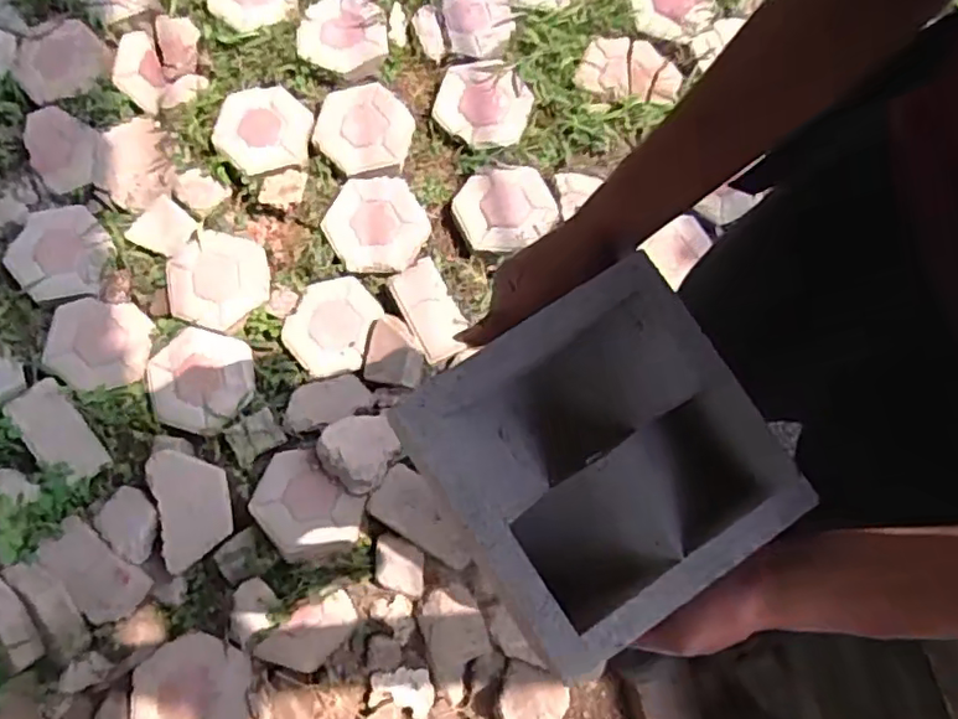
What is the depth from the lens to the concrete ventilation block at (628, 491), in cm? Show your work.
Opposite edges: (503, 335), (693, 597)
Real size parallel to the image plane ~ 21.8 cm
Apparent size = sqrt((693 - 503)**2 + (597 - 335)**2) = 324 px
Focal length ~ 700 px
Depth = focal length * real size / apparent size = 700 * 21.8 / 324 = 47.1 cm
